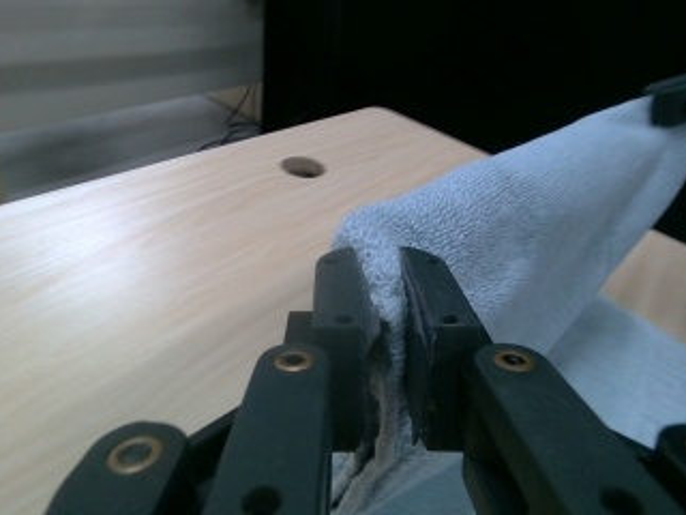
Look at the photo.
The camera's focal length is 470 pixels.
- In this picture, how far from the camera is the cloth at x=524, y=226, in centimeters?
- About 17.7 centimeters
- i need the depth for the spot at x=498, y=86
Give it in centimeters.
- About 114.0 centimeters
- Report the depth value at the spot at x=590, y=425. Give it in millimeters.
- About 55 millimeters
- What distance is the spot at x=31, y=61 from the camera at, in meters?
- About 1.213 meters
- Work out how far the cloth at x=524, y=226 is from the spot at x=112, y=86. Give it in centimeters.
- About 157.7 centimeters
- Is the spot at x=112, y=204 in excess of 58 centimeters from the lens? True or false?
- False
